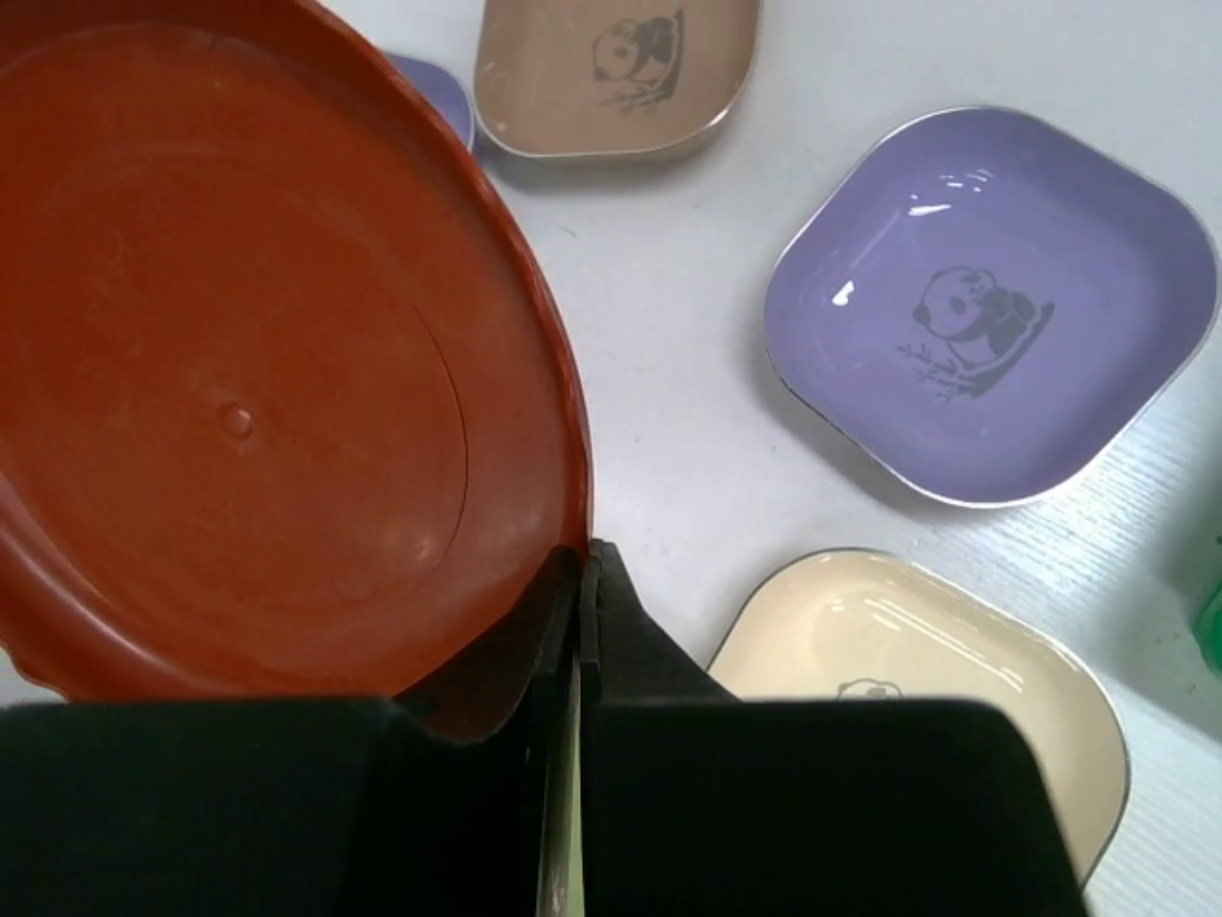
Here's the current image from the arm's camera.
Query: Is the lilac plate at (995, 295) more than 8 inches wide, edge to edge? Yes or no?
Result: no
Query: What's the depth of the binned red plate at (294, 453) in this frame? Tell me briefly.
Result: That's 6.2 inches.
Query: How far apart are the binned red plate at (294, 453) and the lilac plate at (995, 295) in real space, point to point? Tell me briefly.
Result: Estimated: 11.2 inches.
